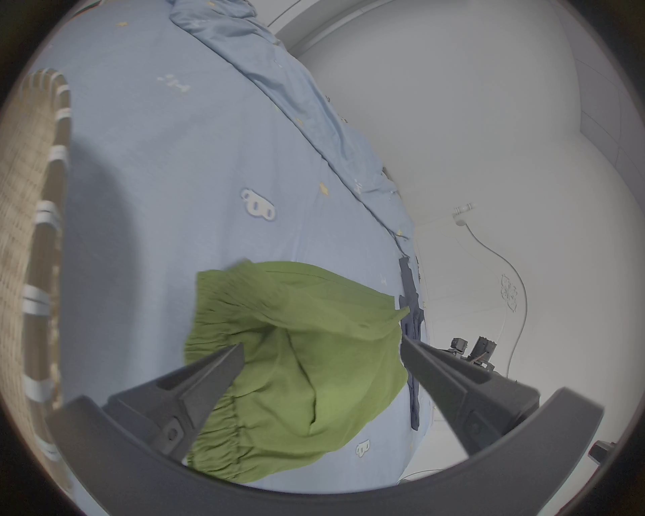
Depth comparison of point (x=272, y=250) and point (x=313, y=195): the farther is point (x=313, y=195).
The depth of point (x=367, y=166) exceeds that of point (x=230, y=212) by 374 mm.
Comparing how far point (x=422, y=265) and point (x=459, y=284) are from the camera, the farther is point (x=422, y=265).
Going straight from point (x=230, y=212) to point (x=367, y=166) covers 522 mm.
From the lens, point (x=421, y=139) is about 1187 mm away.
